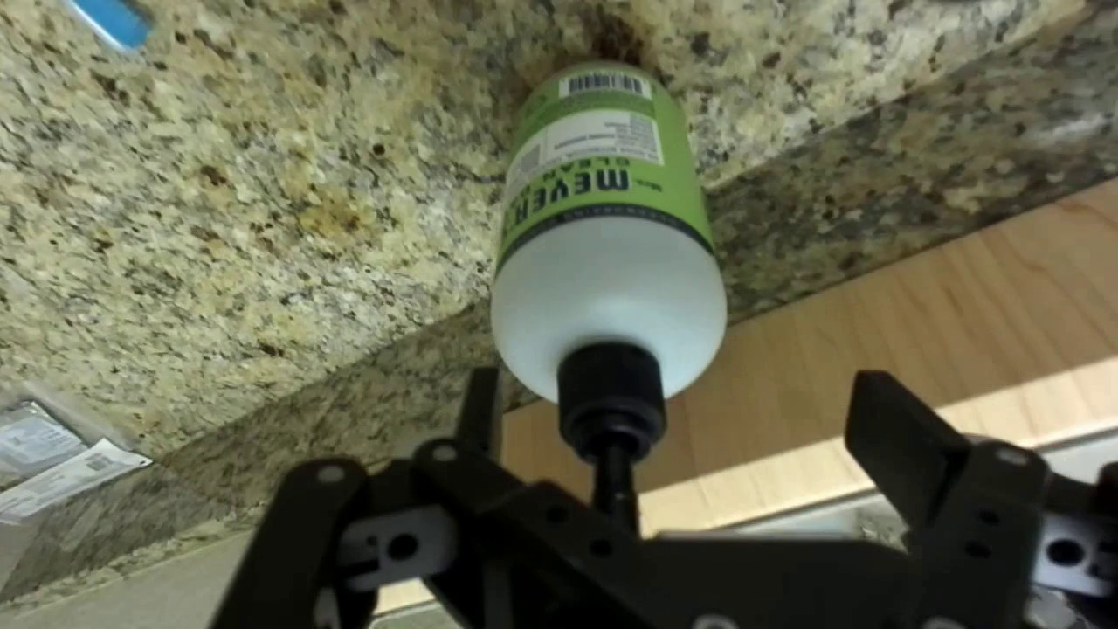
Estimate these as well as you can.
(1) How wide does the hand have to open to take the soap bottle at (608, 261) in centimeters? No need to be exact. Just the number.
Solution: 6
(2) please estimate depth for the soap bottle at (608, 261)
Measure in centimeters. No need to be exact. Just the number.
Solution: 16
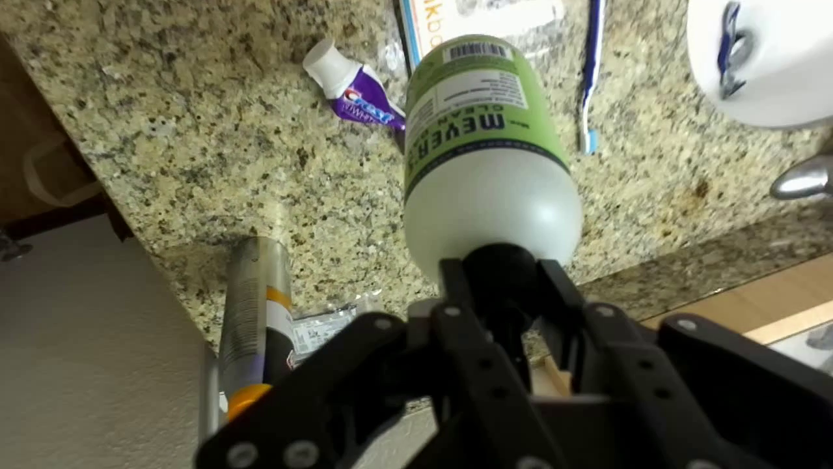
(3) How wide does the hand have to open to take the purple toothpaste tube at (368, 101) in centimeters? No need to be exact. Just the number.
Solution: 4
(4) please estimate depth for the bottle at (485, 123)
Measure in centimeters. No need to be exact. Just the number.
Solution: 17
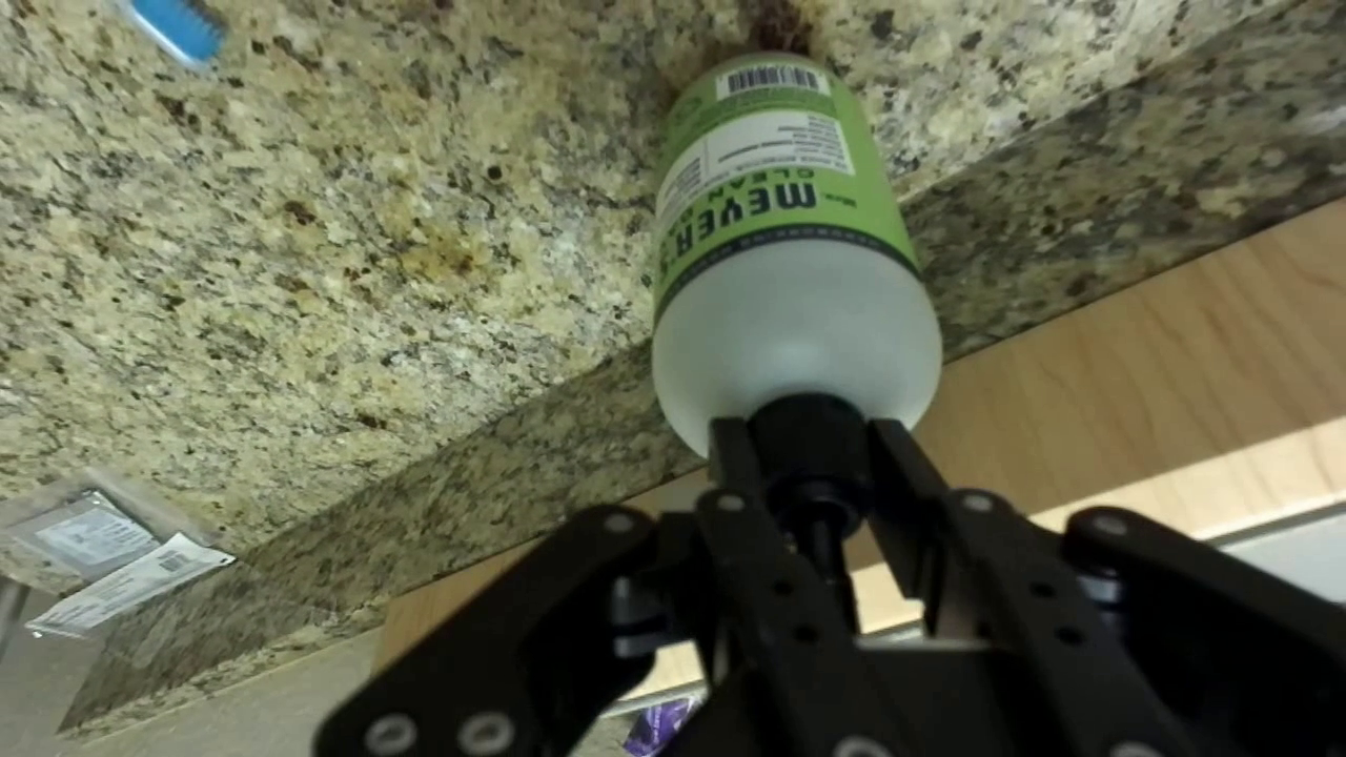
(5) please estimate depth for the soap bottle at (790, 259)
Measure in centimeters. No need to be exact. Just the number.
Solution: 16
